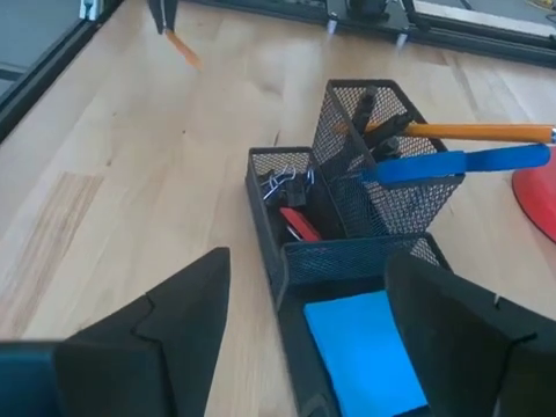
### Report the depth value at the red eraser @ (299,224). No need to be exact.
27 cm.

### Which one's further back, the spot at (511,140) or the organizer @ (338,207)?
The organizer @ (338,207).

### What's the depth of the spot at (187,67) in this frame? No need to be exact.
44 cm.

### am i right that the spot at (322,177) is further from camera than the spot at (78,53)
No.

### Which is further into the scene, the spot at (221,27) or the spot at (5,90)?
The spot at (221,27).

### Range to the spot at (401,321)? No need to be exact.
10 cm.

